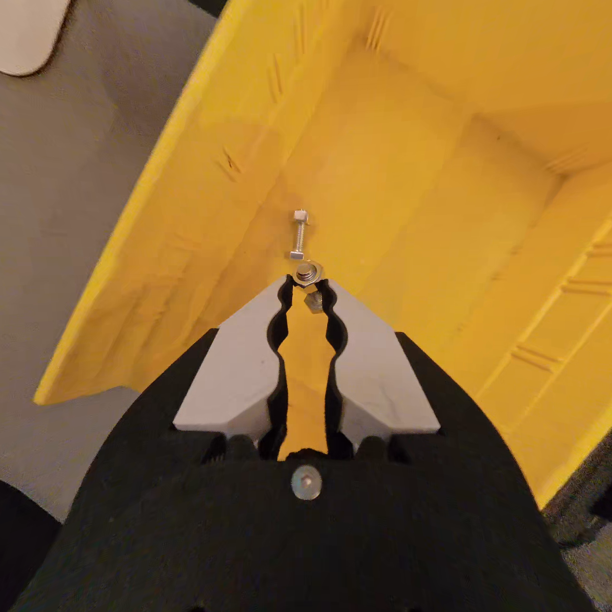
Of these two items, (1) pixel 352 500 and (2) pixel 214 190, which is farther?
(2) pixel 214 190

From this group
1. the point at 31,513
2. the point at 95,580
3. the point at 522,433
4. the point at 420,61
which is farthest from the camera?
the point at 31,513

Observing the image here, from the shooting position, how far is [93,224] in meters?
0.201

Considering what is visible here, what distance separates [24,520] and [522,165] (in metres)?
0.499

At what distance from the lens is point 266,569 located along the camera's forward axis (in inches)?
1.56

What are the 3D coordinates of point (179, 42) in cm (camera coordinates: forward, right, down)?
(18.3, -9.0, -18.8)

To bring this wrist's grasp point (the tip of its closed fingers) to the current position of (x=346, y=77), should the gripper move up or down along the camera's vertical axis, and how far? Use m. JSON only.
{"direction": "up", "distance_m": 0.146}

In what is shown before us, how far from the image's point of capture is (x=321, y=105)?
183 millimetres

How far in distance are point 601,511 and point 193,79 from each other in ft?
5.790

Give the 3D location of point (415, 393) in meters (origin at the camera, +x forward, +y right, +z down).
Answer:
(0.072, 0.031, 0.024)

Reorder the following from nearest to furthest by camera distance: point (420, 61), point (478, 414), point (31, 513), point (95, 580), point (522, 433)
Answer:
point (95, 580)
point (478, 414)
point (522, 433)
point (420, 61)
point (31, 513)

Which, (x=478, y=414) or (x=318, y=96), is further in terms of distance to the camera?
(x=318, y=96)

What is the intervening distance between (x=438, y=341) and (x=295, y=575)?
7.88 inches

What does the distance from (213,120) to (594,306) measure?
0.202 m

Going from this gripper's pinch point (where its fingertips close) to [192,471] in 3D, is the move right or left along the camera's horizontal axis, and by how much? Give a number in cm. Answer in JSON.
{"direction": "left", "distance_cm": 2.3}

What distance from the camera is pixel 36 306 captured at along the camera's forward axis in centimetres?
21.0

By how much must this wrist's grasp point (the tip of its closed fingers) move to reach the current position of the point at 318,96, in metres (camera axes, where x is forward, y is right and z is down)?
(0.025, 0.008, -0.130)

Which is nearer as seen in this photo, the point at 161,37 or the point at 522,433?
the point at 522,433

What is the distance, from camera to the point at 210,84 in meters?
0.096

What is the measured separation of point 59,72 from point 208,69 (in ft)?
0.623

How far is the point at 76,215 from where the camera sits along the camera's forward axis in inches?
7.87

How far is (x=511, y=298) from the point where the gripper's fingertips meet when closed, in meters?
0.143

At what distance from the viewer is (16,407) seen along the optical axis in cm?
22.3

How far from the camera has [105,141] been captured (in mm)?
192

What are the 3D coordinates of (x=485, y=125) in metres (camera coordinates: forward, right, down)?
(0.184, 0.129, -0.129)

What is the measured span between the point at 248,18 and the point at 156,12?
0.514 feet

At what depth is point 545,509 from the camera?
3.439ft
